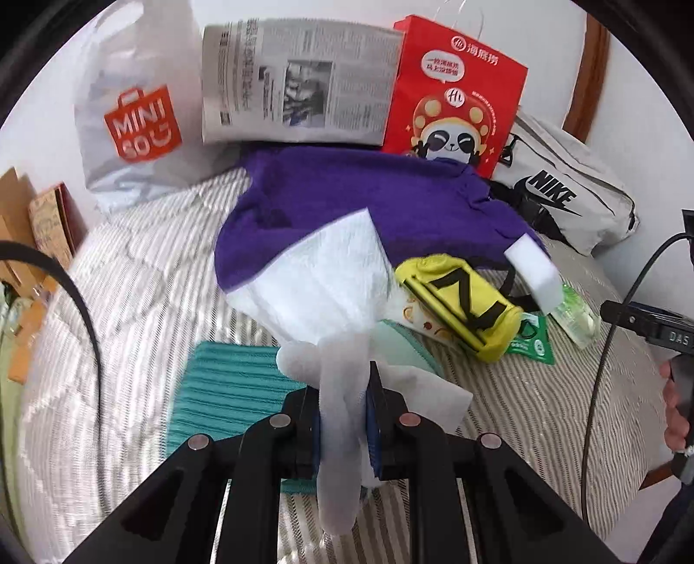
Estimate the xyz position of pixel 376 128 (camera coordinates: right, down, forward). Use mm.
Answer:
(50, -259, 336)

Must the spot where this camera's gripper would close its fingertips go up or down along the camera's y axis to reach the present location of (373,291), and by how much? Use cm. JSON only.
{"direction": "up", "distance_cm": 4.2}

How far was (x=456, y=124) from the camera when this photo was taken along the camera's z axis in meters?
0.331

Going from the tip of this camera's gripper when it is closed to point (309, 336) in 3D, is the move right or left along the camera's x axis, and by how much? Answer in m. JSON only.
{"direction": "left", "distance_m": 0.022}

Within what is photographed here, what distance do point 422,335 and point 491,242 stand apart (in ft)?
0.442

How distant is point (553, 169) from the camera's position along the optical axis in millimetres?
325

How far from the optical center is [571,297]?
0.722 feet

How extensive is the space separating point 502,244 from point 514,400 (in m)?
0.163

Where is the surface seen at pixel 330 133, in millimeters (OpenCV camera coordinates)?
(-17, -240, 328)

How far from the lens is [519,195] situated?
373 millimetres

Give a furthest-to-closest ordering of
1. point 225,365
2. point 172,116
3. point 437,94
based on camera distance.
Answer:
point 437,94
point 172,116
point 225,365

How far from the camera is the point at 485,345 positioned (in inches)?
6.56

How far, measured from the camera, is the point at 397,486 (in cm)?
12.5

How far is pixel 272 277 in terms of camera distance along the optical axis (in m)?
0.194

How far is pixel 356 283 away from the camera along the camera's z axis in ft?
0.620

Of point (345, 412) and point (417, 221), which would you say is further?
point (417, 221)

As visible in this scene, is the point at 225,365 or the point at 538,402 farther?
the point at 538,402

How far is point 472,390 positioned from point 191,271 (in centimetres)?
25.3

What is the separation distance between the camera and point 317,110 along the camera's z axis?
0.300m

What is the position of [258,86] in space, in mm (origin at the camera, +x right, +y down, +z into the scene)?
(-110, -281, 253)

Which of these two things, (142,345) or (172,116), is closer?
(142,345)

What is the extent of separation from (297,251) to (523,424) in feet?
0.723

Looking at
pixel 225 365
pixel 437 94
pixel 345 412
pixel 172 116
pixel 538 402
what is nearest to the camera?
pixel 345 412

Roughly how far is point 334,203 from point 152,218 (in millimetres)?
230

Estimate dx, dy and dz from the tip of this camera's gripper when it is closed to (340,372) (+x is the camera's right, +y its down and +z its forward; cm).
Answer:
(-0.1, -0.6, -2.8)

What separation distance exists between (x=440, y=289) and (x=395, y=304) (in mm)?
38

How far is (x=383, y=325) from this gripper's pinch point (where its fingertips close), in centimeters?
5.9
